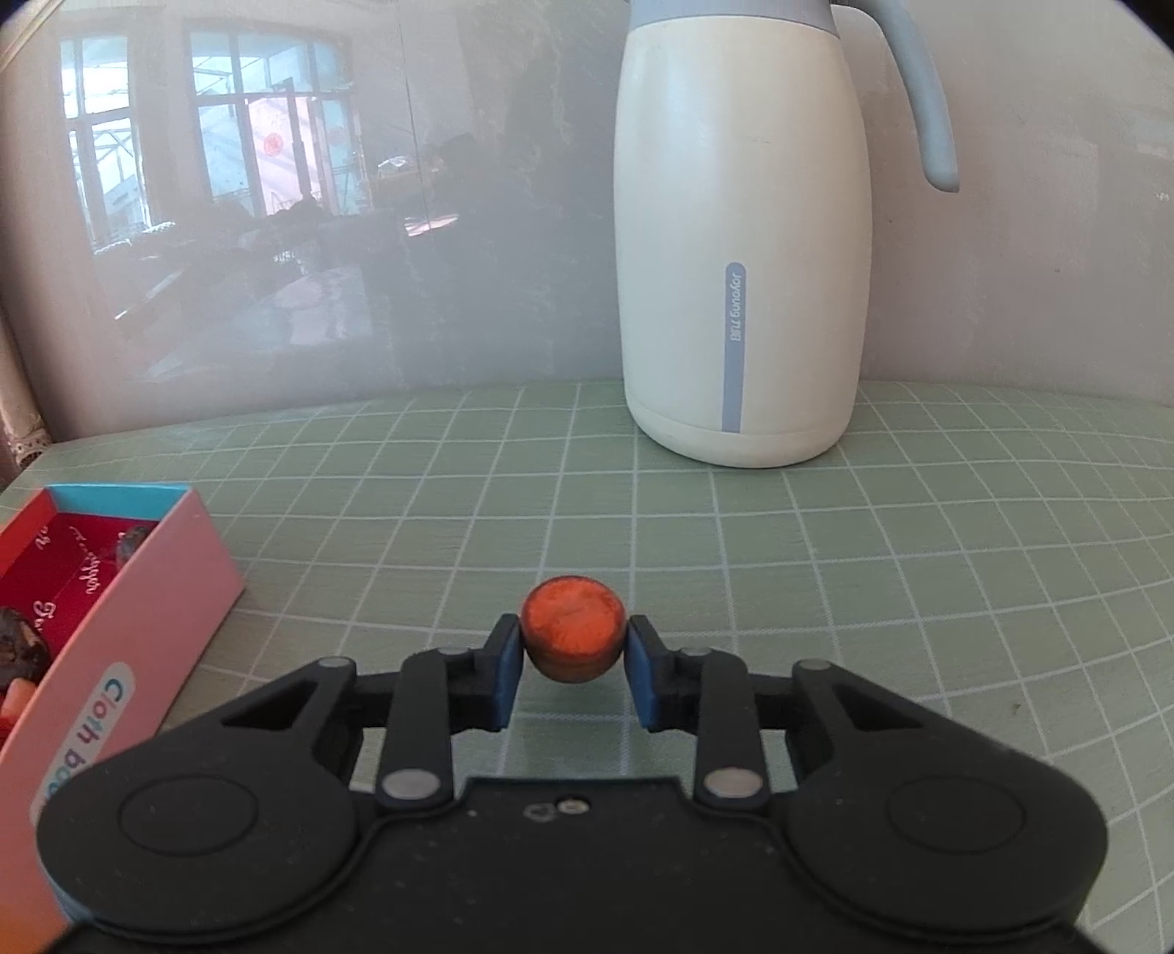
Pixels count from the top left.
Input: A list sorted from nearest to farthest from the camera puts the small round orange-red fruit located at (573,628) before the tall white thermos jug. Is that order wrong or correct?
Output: correct
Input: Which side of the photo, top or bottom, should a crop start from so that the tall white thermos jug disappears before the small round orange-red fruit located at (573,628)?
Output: top
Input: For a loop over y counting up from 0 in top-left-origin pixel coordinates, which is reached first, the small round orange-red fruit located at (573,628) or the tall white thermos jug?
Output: the tall white thermos jug
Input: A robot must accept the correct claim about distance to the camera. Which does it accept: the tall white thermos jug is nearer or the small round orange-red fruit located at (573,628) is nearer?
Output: the small round orange-red fruit is nearer
